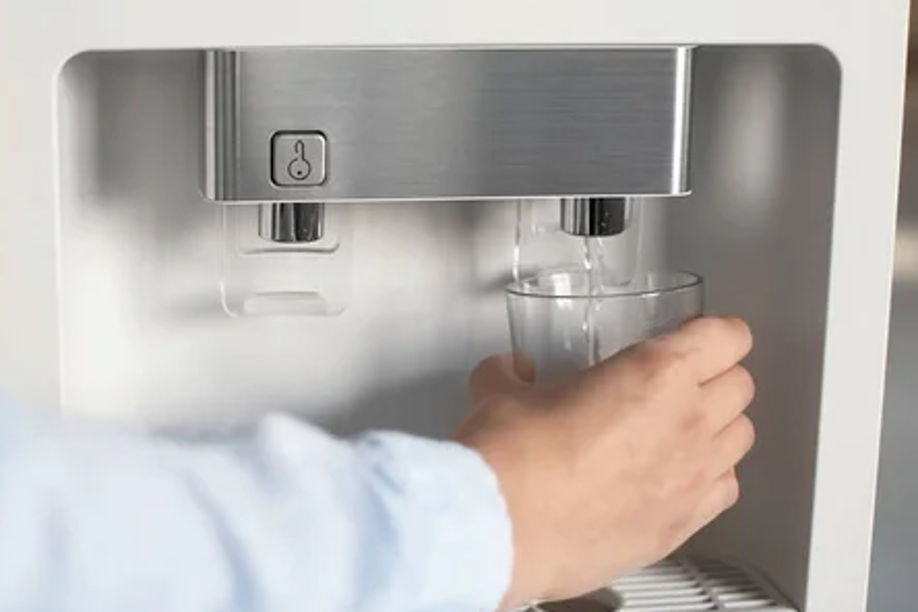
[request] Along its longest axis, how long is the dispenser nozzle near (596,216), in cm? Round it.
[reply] 3
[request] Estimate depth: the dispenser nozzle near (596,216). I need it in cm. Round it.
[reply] 91
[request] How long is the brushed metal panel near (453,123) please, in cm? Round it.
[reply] 19
